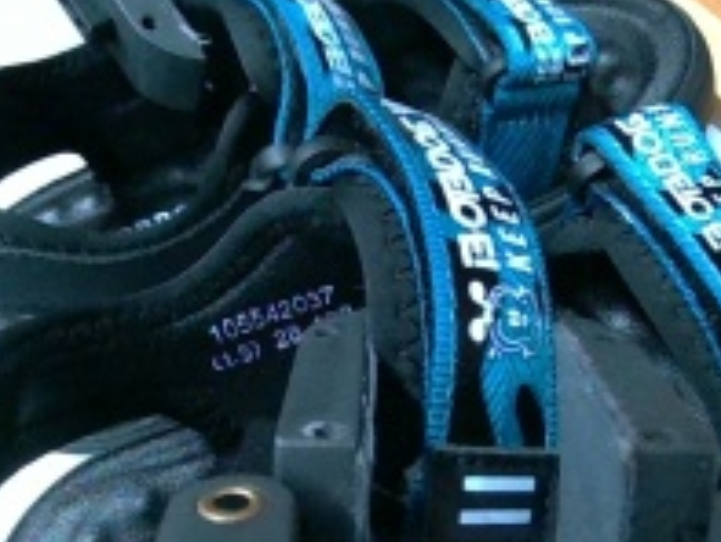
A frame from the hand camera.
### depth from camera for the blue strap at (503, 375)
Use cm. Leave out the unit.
9.6

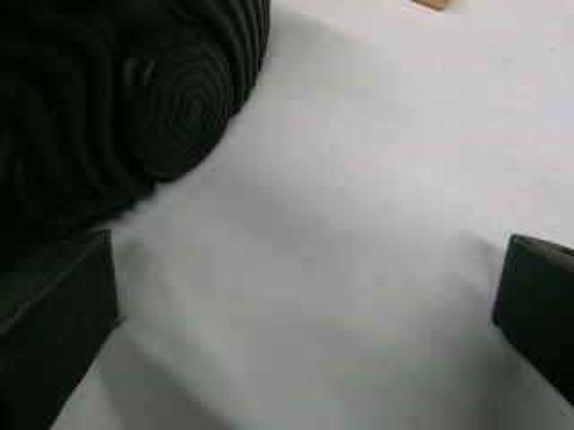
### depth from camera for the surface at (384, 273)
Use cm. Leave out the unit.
10.4

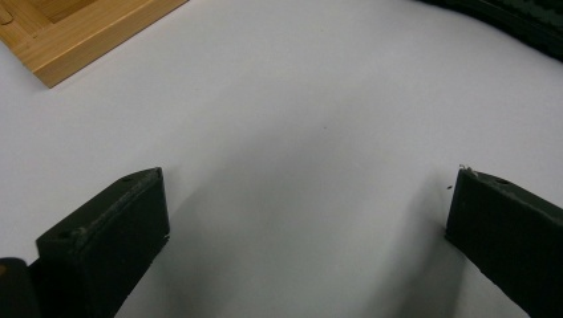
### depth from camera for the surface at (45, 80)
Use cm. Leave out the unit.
12.4

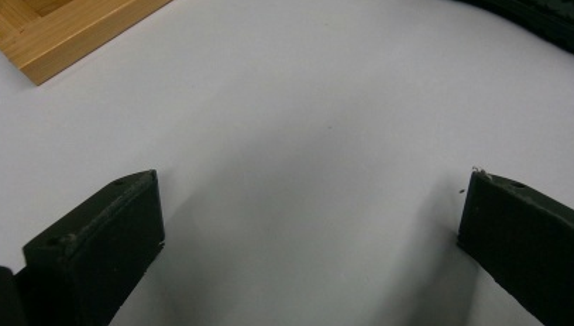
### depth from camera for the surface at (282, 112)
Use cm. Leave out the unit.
12.4

